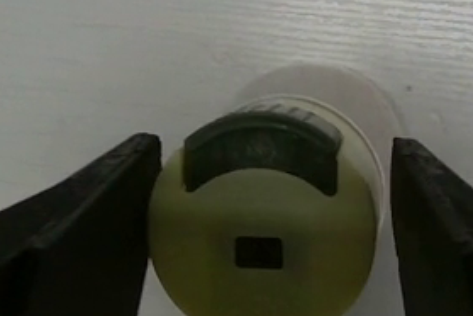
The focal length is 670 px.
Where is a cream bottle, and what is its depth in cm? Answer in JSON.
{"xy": [258, 247], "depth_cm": 12.9}
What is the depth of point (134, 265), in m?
0.13
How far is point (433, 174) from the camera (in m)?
0.12
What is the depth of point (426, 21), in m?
0.23
